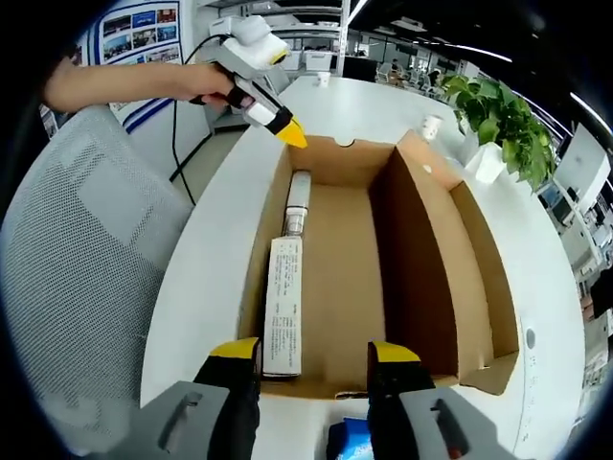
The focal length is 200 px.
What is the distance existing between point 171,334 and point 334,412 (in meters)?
0.198

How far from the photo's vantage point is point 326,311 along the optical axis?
207 mm

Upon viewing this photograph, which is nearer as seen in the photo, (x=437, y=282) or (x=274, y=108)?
(x=437, y=282)

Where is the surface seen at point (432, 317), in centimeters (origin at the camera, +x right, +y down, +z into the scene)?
(10.2, 6.1, 14.6)

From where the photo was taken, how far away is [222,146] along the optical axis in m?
1.825

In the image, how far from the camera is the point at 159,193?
0.730 ft

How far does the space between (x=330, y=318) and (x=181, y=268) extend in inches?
7.88

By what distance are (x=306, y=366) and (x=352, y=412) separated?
0.071 m

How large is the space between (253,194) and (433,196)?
263 mm

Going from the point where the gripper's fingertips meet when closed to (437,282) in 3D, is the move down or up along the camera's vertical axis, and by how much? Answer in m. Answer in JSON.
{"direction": "up", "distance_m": 0.025}

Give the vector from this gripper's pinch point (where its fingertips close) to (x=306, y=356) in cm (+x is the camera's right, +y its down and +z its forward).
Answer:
(-1.9, 5.4, 5.2)

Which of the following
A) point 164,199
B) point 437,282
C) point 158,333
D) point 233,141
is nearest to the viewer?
point 437,282

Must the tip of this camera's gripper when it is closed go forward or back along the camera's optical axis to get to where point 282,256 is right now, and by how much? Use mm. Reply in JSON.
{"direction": "forward", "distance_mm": 42}

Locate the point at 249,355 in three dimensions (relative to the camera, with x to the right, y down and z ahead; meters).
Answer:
(-0.031, 0.053, 0.085)

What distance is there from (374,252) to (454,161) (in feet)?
1.476

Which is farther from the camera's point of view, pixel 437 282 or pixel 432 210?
pixel 432 210

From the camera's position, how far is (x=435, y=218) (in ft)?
0.612

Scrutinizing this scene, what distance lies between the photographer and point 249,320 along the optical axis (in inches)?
5.36

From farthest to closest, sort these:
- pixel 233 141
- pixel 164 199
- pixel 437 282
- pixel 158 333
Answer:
1. pixel 233 141
2. pixel 164 199
3. pixel 158 333
4. pixel 437 282

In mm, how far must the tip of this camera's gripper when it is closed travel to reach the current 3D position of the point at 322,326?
76

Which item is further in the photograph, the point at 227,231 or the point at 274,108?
the point at 227,231

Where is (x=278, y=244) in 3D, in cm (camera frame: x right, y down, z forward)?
(-3.1, -0.2, 17.6)

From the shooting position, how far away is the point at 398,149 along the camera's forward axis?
24.1 centimetres

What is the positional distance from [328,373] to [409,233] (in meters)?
0.171

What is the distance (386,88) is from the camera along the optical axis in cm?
96.5

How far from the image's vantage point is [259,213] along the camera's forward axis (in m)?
0.283

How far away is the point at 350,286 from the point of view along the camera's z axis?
8.87 inches
